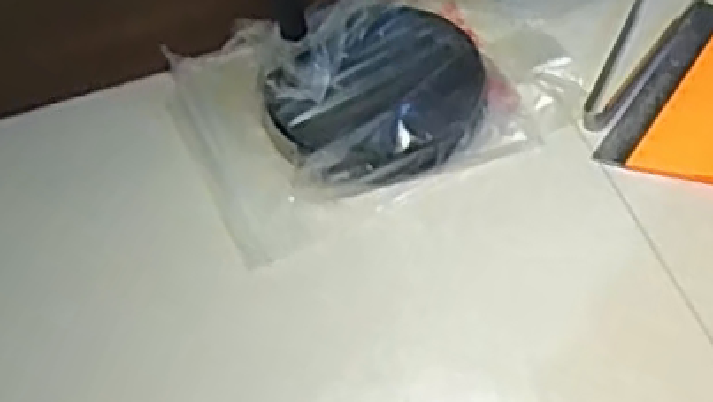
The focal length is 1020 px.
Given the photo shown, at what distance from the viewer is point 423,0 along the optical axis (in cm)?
86.8

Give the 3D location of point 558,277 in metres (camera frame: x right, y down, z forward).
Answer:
(0.136, 0.051, 0.681)

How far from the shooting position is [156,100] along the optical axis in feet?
2.790

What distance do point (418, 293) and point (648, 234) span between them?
0.162 m

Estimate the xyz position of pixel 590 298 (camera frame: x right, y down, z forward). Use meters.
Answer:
(0.154, 0.064, 0.665)

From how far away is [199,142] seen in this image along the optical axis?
847 millimetres

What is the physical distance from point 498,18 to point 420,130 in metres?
0.157

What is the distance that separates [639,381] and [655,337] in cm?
3.3

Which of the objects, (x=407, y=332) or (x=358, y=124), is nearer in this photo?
(x=407, y=332)

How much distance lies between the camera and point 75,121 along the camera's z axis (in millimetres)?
808

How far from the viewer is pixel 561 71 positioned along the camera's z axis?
2.573 feet

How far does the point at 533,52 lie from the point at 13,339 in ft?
1.474

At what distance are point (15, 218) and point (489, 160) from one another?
351 mm

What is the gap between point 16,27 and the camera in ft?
3.401

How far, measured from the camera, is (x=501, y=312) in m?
0.674

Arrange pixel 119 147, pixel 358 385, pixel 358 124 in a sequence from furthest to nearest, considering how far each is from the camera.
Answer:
pixel 119 147 > pixel 358 124 > pixel 358 385

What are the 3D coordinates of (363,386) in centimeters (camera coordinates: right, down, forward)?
(0.6, 11.7, 66.0)

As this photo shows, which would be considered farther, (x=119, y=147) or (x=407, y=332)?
(x=119, y=147)

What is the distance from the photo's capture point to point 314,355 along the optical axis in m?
0.680

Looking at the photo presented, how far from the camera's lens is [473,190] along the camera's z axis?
0.737 m

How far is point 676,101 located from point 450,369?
28.0cm

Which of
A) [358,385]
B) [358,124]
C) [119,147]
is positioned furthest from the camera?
[119,147]

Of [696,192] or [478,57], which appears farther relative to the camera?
[478,57]
